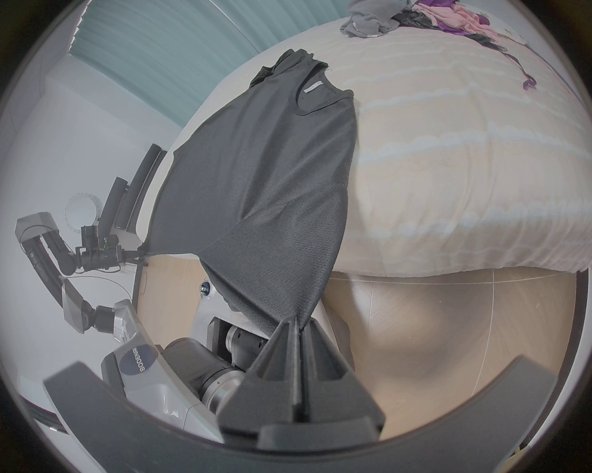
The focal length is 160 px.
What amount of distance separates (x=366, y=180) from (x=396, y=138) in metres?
0.05

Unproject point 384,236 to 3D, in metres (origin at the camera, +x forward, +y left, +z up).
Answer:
(0.136, -0.082, 0.000)

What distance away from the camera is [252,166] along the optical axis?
0.601 ft

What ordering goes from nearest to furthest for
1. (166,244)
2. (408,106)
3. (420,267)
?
1. (408,106)
2. (420,267)
3. (166,244)

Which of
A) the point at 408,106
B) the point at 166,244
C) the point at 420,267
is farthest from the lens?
the point at 166,244

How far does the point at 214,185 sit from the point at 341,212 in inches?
8.23

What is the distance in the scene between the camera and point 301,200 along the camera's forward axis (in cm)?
14.2

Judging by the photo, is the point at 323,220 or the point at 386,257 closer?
the point at 323,220

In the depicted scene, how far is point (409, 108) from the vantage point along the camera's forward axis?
0.11m

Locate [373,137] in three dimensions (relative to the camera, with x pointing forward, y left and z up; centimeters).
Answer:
(12.6, -7.3, 9.3)

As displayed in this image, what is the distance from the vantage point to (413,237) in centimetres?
12.5

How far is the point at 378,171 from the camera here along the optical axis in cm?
11.7

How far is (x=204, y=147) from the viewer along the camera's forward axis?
0.32 metres

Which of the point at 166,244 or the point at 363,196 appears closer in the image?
the point at 363,196

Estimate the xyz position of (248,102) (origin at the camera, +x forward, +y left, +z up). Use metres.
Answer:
(0.278, 0.103, 0.294)

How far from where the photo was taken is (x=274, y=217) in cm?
15.6

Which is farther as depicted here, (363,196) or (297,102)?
(297,102)

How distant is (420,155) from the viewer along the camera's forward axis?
0.330 feet

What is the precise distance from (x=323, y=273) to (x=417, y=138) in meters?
0.14

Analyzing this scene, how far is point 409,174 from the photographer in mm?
104

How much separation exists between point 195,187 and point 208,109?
0.61m

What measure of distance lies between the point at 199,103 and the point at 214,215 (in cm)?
245.1

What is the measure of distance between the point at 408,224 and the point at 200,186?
316 mm
